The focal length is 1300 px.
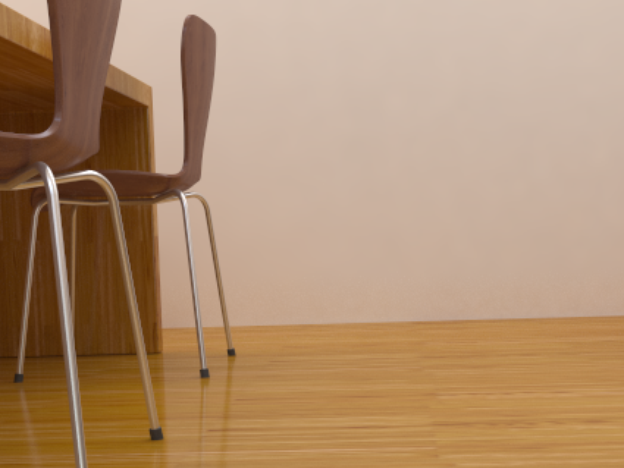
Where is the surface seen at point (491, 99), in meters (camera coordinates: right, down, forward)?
(0.50, -0.37, 3.66)

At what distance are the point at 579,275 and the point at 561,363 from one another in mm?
1187

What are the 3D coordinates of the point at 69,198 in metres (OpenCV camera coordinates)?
(-0.48, -0.07, 2.60)

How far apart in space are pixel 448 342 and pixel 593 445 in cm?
142

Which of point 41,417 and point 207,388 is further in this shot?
point 207,388

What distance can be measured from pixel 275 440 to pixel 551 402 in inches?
19.4

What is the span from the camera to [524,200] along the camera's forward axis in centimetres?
366

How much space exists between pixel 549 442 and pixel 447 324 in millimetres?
1899

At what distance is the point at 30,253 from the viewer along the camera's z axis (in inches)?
98.8

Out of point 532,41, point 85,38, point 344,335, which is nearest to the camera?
point 85,38

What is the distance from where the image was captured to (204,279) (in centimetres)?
372

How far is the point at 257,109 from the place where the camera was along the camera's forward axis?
3.70m

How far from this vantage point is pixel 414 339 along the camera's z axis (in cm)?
311

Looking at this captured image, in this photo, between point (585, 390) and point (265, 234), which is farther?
point (265, 234)

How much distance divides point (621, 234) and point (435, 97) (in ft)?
2.12

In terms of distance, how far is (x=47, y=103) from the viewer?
9.21ft

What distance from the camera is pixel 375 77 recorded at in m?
3.68

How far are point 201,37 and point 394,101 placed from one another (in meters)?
1.20

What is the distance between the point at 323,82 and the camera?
3691 millimetres

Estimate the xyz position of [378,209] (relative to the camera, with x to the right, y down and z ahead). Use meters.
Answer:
(0.19, -0.07, 3.68)

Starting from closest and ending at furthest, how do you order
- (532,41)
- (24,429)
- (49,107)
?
(24,429) < (49,107) < (532,41)

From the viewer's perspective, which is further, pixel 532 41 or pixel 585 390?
pixel 532 41

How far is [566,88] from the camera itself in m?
3.65
